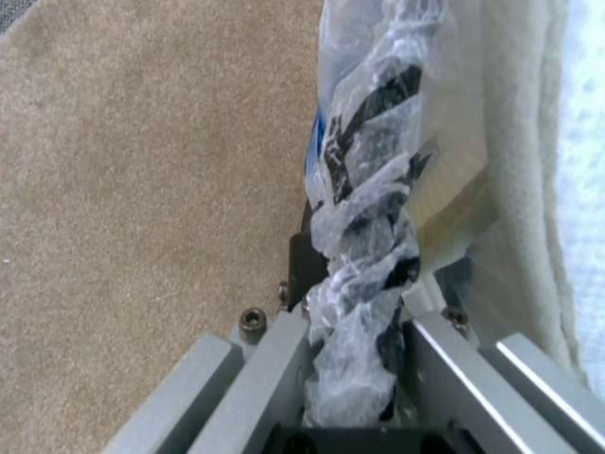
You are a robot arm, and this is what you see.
Need the farther of the spot at (261, 25) and the spot at (161, 288) from the camera. -> The more distant is the spot at (261, 25).
